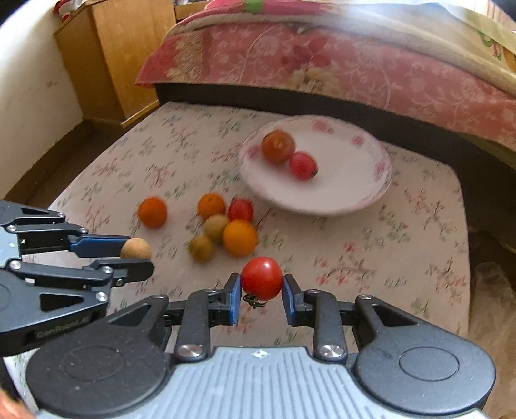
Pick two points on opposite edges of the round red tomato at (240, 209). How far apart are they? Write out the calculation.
True span ≈ 2.5 cm
Edges: (228, 209), (253, 210)
Span in the image = √((253 − 228)² + (210 − 209)²) = 25 px
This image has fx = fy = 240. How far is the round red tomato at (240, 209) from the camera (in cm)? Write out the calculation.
Depth = focal length × true span / span in the image = 240 × 2.5 / 25 = 24.0 cm
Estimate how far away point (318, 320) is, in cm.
7.5
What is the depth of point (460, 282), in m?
0.181
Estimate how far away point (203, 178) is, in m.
0.302
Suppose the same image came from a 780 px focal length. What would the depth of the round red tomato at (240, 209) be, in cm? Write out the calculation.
Depth = focal length × true span / span in the image = 780 × 2.5 / 25 = 78.0 cm
